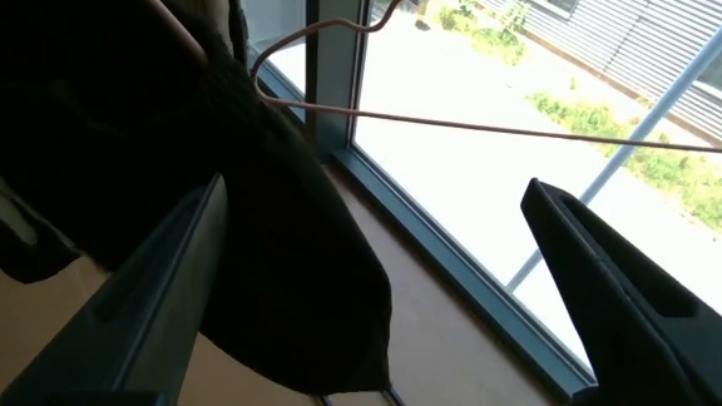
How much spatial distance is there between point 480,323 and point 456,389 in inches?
9.18

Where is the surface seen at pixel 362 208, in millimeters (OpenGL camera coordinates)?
(6, -23, -1582)

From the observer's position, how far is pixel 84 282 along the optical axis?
3.880 ft

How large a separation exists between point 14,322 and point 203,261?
1.385 meters

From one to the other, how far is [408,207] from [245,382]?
85.1 centimetres

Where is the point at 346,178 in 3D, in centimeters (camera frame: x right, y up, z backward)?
(-6.1, 9.9, -167.5)

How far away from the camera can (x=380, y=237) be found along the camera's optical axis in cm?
150.2

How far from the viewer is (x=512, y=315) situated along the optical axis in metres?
1.353

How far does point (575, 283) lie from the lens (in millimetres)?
114

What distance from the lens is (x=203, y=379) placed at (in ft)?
3.607

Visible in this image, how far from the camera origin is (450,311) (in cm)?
134.8

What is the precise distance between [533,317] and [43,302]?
152.3 cm

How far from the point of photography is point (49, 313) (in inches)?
43.74

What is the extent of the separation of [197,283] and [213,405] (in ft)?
3.751

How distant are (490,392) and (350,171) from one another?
0.935m

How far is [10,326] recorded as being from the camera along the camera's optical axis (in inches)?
42.36

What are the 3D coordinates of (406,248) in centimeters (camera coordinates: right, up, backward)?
(16.6, -16.9, -148.8)

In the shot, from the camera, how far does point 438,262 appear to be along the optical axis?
1435mm
